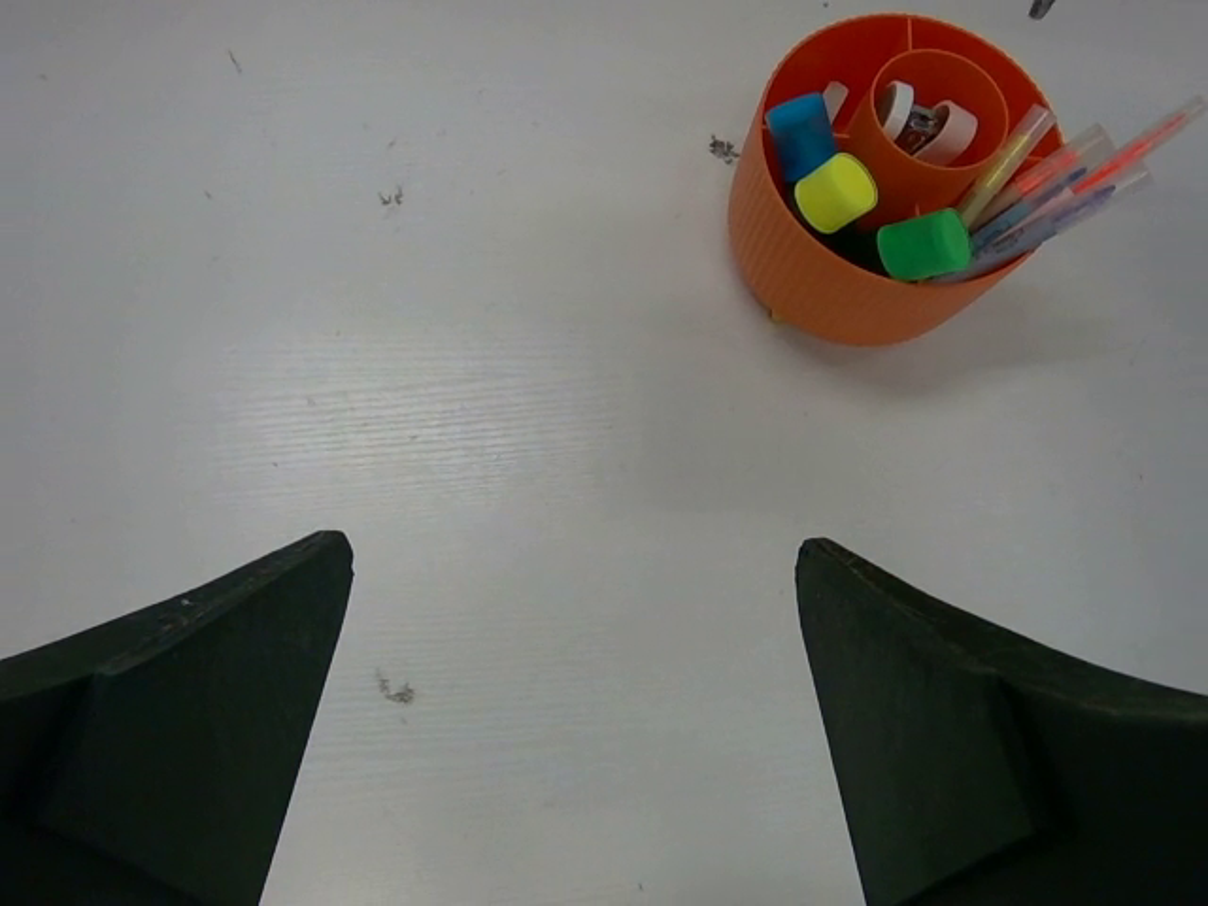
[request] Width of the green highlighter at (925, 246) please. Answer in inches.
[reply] 1.4 inches
